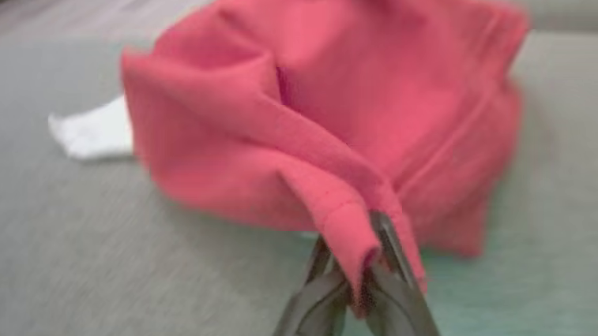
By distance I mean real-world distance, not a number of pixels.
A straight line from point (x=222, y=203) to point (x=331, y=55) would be 6 centimetres long.
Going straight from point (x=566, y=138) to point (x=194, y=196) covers 16 centimetres.
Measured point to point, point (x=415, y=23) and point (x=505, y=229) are 8 centimetres apart.
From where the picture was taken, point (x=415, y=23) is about 12 centimetres away.
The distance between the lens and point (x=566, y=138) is 16 centimetres.
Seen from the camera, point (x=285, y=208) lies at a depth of 11 centimetres.
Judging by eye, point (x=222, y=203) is 12 centimetres from the camera.
